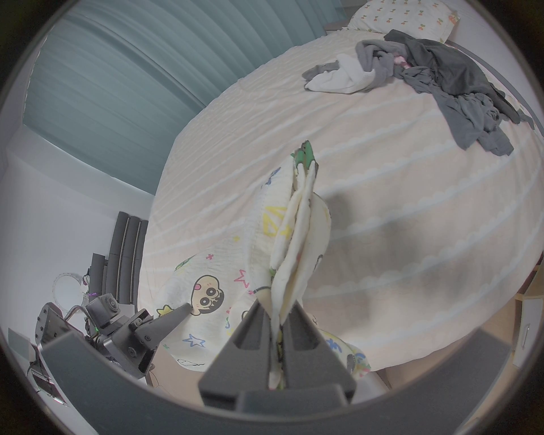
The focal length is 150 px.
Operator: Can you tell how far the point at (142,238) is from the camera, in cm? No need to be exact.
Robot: 162 centimetres
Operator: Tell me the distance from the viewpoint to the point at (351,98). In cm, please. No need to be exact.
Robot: 26 centimetres
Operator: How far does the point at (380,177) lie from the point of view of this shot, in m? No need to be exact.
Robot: 0.19 metres
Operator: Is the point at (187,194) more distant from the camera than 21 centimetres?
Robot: yes
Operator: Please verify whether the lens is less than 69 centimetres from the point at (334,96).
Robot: yes
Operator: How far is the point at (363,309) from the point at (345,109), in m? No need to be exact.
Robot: 0.38 metres
